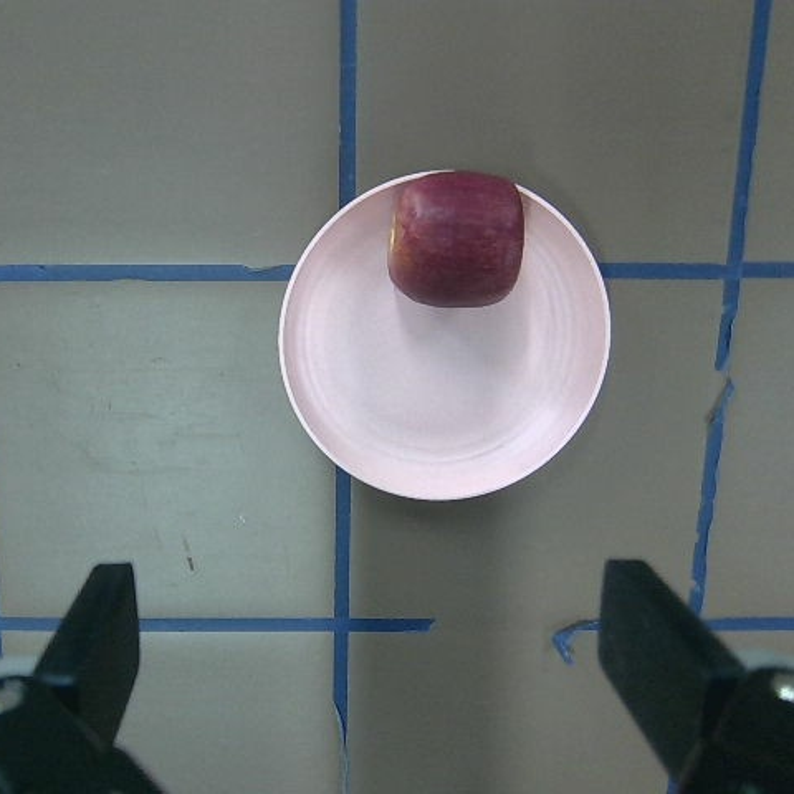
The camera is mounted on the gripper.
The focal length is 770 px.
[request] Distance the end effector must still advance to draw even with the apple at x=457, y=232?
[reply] 10.1 in
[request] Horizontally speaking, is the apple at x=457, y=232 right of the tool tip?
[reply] yep
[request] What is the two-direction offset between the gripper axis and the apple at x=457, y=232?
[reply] right: 2.2 in, up: 2.8 in
